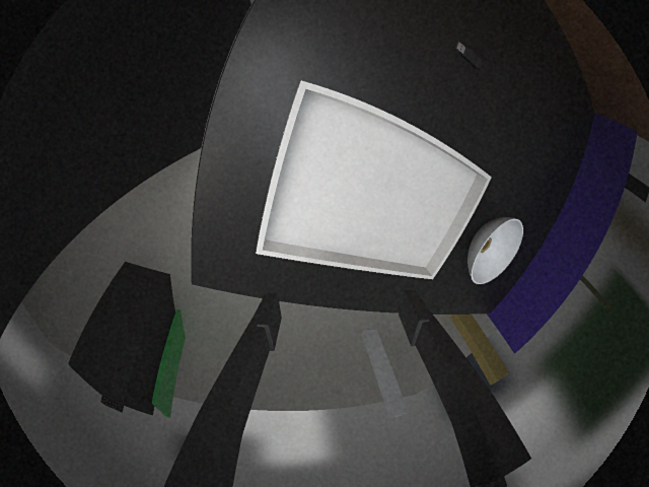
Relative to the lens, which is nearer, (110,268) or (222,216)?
(222,216)

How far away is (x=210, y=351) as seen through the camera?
1.879m

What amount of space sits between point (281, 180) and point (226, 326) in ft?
6.000

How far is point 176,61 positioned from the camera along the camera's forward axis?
368 millimetres

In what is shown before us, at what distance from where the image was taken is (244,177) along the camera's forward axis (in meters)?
0.219

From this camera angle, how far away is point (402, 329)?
2182mm

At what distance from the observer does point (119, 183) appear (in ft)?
1.155

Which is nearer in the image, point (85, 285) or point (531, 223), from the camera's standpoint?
point (531, 223)

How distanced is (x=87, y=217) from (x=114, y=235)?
4.106 ft

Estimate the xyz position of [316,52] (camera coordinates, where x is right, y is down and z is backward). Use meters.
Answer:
(-0.007, -0.186, -0.158)

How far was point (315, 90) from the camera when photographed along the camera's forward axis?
0.530 feet

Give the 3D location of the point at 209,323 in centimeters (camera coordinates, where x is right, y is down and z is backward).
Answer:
(-98.4, 68.1, -162.9)

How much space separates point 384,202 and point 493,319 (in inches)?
24.14

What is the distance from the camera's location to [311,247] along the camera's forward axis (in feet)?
0.920

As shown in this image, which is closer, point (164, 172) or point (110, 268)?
point (164, 172)

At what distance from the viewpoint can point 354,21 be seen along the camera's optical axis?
0.141 m

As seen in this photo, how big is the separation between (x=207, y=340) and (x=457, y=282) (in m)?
2.128
